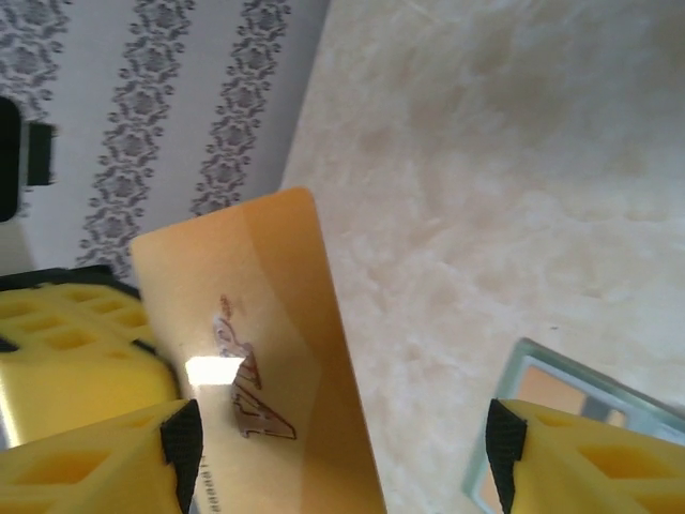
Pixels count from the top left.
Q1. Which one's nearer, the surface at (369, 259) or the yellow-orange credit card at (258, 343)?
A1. yellow-orange credit card at (258, 343)

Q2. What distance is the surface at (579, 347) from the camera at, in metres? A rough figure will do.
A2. 0.23

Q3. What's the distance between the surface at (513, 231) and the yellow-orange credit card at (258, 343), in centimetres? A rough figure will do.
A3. 23

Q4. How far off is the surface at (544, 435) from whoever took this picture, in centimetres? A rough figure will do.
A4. 7

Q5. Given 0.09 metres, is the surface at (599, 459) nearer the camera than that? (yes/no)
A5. Yes.

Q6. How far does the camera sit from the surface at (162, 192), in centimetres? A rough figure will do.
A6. 62

